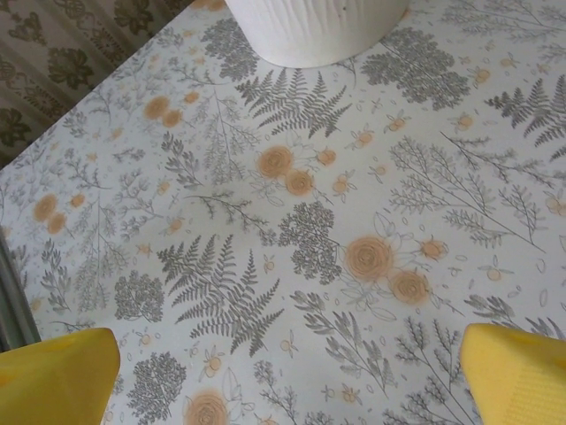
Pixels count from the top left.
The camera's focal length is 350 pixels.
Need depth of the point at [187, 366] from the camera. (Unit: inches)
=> The depth is 12.4 inches.
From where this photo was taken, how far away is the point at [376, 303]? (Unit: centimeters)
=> 28.7 centimeters or so.
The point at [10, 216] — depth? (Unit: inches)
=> Looks like 18.9 inches.
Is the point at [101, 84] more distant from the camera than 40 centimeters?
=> yes
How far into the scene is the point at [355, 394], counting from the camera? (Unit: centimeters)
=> It's about 26.4 centimeters away.
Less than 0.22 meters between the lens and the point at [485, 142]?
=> no
